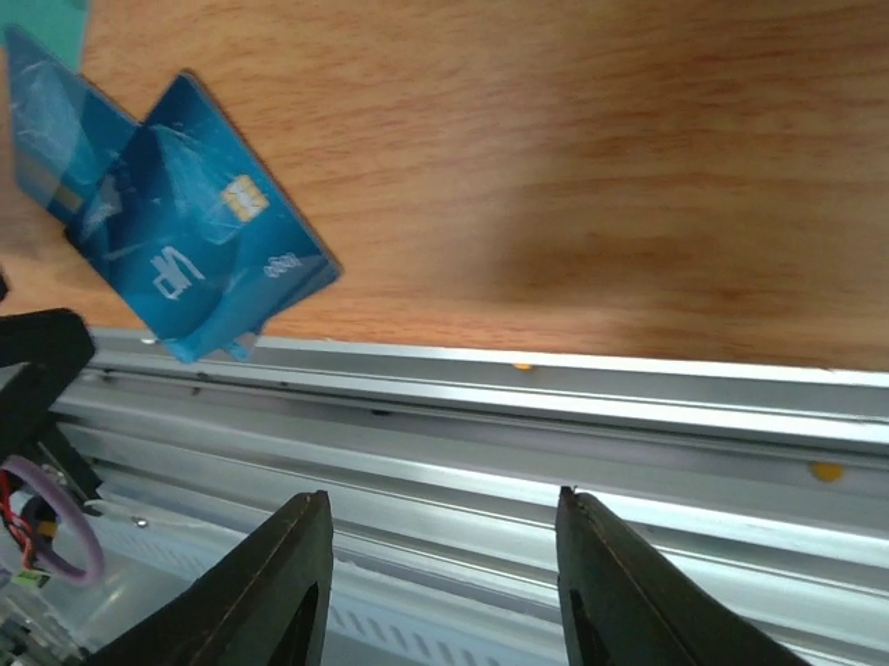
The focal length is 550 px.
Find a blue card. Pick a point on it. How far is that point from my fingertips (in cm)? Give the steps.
Where the fingertips would meet: pixel (444, 522), depth ~ 9.5 cm
Blue card: pixel (204, 249), depth ~ 14.1 cm
Ahead = object depth - fingertip depth = 14.1 - 9.5 = 4.6 cm
Right of the fingertips ~ -6.2 cm
Down from the fingertips ~ -5.5 cm
Straight-line distance = sqrt(ahead**2 + right**2 + down**2) = sqrt(4.6**2 + (-6.2)**2 + (-5.5)**2) = 9.5 cm
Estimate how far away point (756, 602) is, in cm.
13.1
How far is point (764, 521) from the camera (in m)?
0.117
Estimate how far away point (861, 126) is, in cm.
7.2
